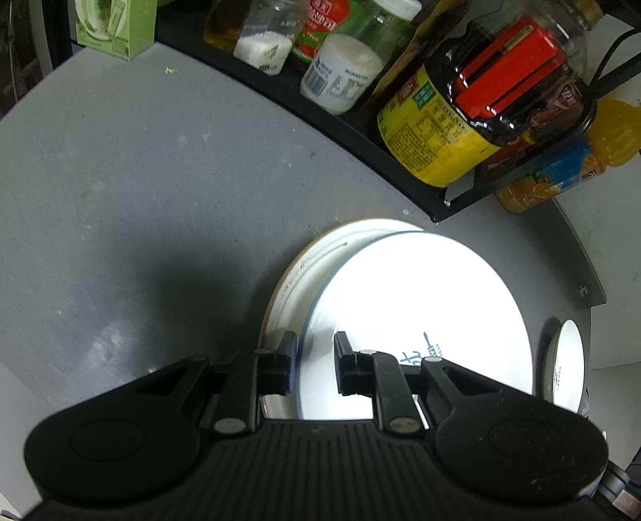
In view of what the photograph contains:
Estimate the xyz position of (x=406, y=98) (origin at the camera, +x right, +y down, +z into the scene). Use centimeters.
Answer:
(7.1, -13.6, 20.5)

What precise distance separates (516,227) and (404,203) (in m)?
0.23

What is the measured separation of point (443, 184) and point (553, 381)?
1.034 ft

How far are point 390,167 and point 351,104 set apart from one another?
0.221 ft

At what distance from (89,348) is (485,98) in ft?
0.98

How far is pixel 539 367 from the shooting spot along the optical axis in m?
0.32

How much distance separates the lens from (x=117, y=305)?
151mm

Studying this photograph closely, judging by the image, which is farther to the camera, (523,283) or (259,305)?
(523,283)

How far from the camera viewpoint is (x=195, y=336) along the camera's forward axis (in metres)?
0.17

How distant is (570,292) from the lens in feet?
1.40

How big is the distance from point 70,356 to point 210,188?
147 mm

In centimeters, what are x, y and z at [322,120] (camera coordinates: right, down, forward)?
(0.4, -12.7, 23.6)

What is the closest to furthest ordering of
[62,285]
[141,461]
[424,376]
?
[141,461] < [424,376] < [62,285]

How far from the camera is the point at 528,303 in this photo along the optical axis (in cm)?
33.0

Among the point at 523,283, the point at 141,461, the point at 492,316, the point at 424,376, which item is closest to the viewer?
the point at 141,461

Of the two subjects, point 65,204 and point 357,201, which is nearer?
point 65,204

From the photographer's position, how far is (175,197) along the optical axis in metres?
0.18

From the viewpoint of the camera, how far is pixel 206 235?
0.608 ft

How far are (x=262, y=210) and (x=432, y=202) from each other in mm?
154

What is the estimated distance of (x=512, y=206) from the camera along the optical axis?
0.35 metres

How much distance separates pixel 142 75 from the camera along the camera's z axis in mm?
188

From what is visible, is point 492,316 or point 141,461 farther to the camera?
point 492,316

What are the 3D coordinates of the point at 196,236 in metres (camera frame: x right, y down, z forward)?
(-0.079, -0.021, 0.182)
